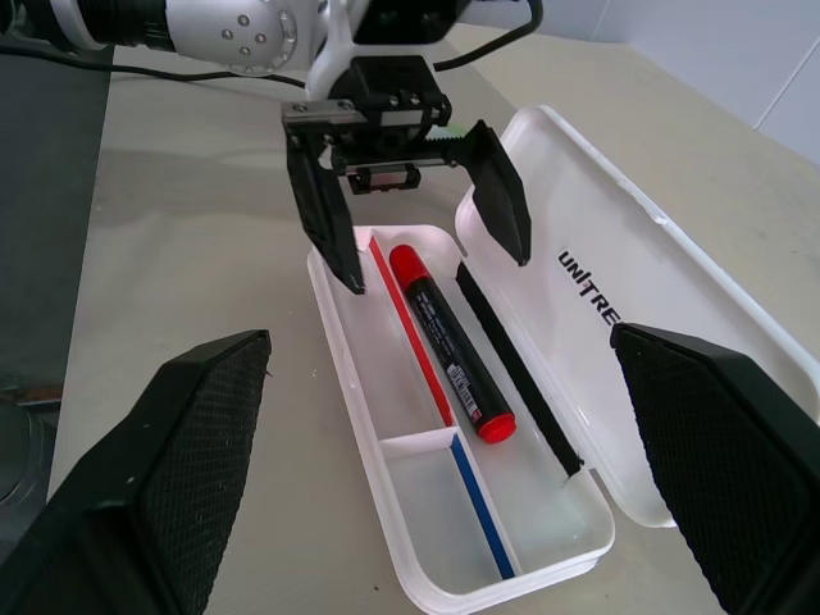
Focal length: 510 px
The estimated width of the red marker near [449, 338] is 1.7 centimetres.
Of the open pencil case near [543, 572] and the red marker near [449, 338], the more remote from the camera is the red marker.
